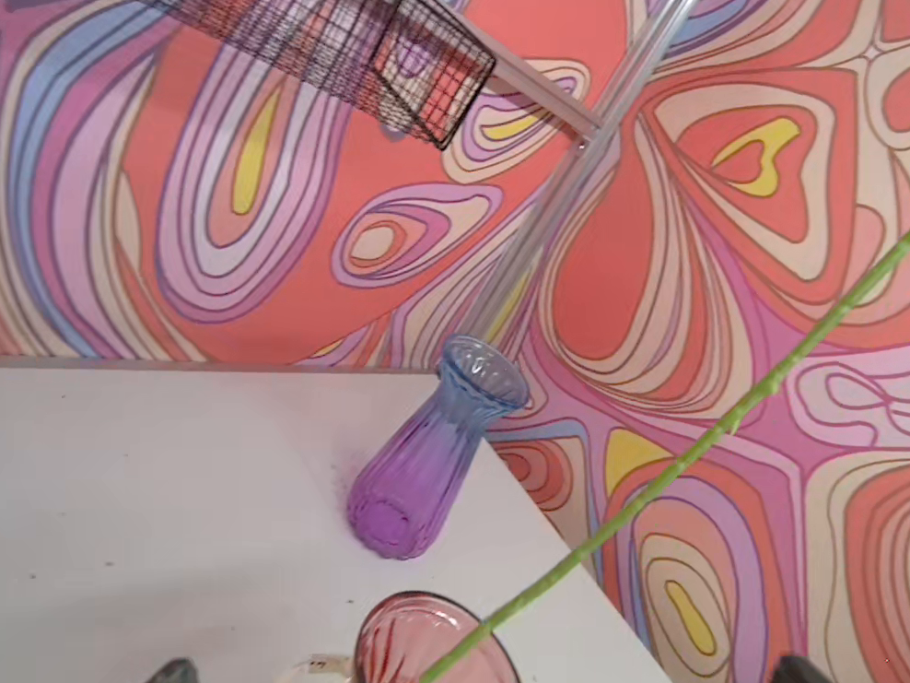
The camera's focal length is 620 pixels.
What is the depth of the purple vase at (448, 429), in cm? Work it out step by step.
Real span ≈ 23.6 cm
Endpoints: (370, 549), (499, 352)
Span in the image = √((499 - 370)² + (549 - 352)²) = 235 px
Depth = focal length × real span / span in the image = 620 × 23.6 / 235 = 62.3 cm
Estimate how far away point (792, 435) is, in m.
0.746
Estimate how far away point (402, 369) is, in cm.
102.8
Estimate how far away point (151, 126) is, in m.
0.577
